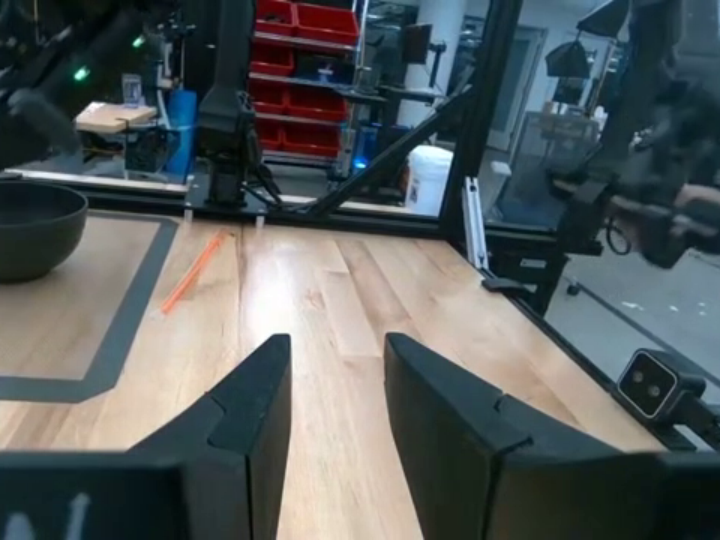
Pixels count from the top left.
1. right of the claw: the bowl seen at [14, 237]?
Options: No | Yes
No
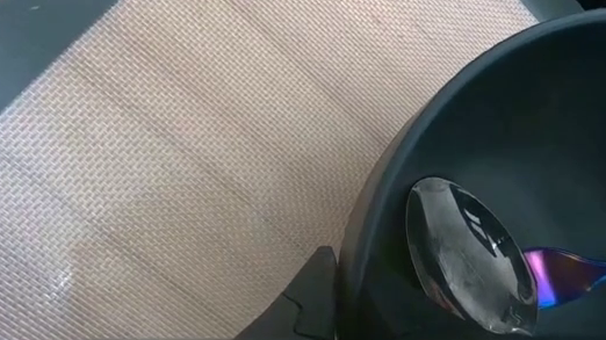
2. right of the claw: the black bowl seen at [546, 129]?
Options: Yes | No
Yes
